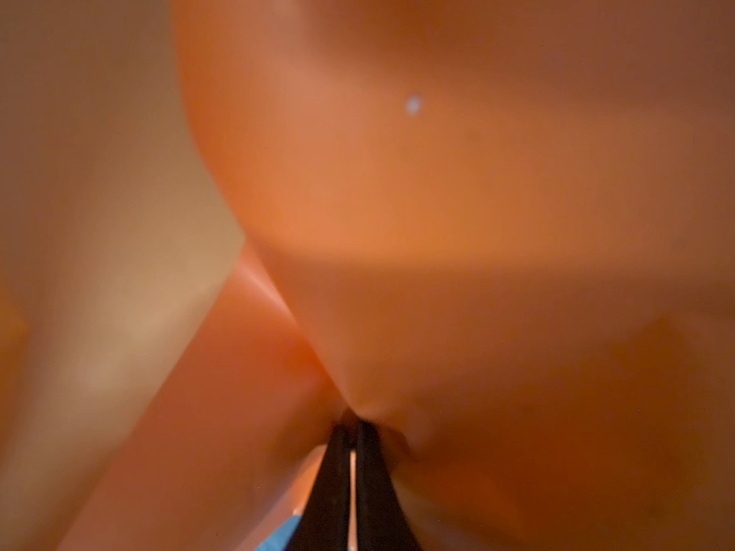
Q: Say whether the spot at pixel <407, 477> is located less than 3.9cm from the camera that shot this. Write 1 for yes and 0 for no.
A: 0
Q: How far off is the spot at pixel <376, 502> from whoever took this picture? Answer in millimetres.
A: 66mm
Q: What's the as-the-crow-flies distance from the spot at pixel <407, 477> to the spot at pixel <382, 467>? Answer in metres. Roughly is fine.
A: 0.02m
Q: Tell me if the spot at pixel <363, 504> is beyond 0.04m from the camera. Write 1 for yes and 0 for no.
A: 1
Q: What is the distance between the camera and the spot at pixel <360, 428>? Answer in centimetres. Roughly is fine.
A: 9cm
